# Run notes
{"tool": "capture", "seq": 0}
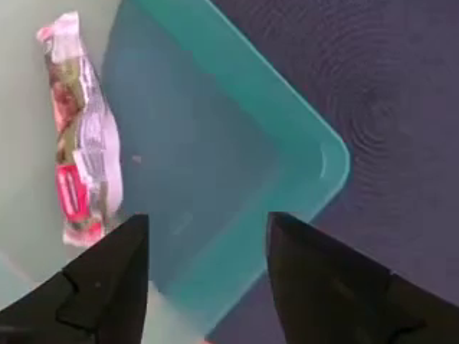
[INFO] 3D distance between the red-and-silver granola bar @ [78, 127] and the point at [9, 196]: 6.4 cm
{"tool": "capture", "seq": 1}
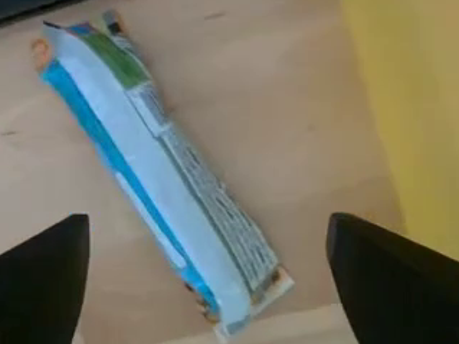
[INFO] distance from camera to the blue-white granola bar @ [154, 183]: 16.5 cm
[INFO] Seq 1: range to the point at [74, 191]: 18.5 cm
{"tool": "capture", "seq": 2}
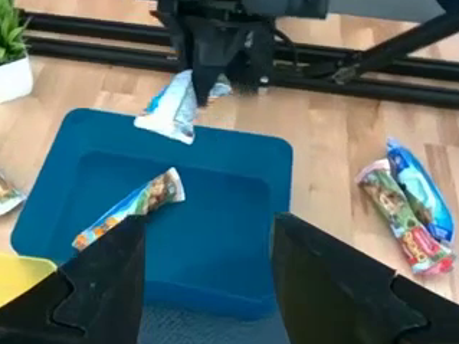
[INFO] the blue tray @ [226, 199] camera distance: 54.1 cm
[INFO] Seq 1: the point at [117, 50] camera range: 16.3 cm
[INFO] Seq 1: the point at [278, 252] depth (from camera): 19.8 cm
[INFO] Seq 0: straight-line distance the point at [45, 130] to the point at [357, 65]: 21.5 cm
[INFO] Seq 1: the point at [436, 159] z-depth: 19.7 cm
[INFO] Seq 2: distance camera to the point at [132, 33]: 67.1 cm
